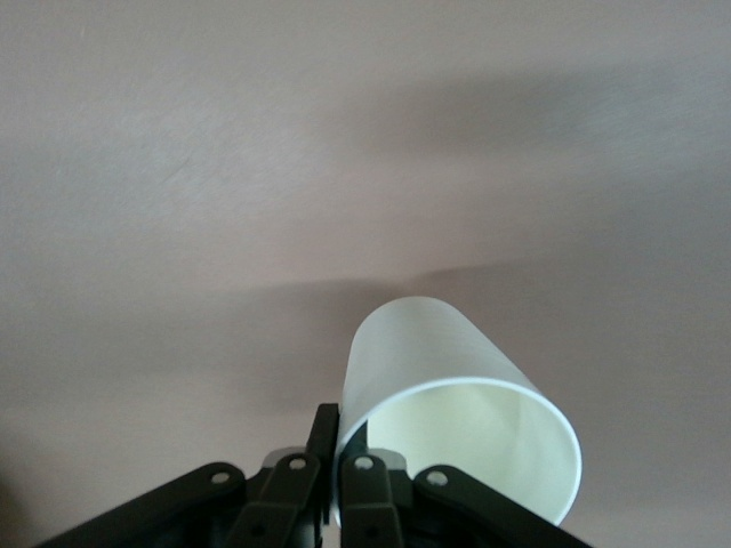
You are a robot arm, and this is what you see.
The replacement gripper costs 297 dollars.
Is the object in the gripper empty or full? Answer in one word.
Empty

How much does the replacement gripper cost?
The replacement gripper costs 297 dollars.

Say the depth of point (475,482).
roughly 111 millimeters

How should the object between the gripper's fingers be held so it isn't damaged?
Grip its wall gently so that it doesn't get crushed or bent.

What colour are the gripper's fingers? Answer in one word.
Black

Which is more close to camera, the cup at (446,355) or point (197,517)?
point (197,517)

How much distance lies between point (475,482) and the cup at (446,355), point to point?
roughly 35 millimeters

